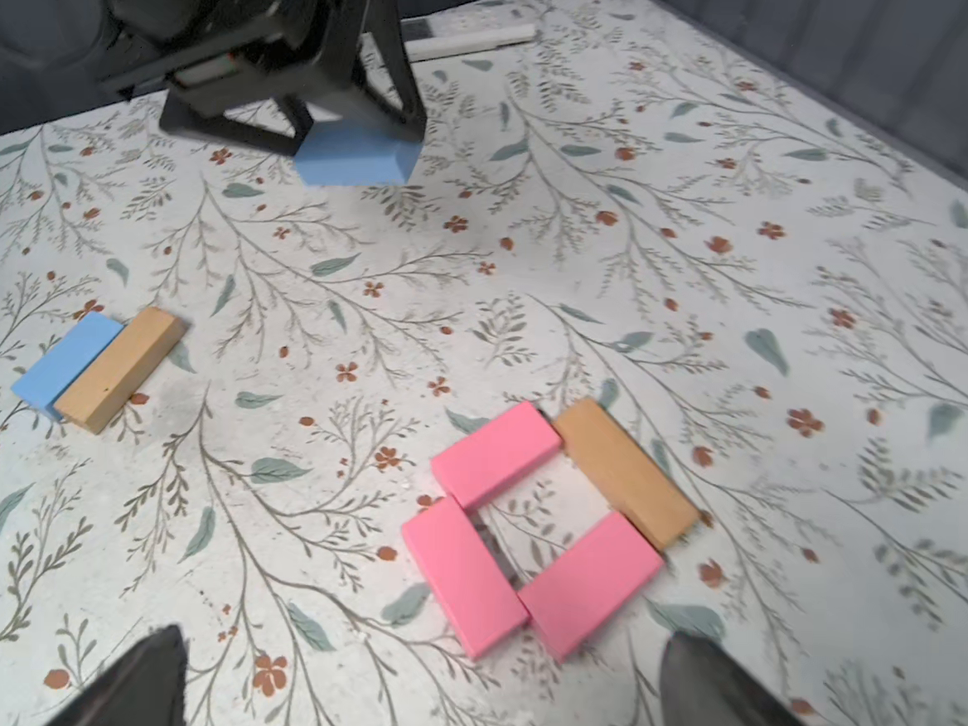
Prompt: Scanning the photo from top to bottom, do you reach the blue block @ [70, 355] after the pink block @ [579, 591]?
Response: No

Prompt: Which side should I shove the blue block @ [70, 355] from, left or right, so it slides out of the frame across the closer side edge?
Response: Right

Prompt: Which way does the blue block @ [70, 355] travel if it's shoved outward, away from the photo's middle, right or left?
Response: Left

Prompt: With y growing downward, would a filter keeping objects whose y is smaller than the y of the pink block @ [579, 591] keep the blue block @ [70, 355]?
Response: Yes

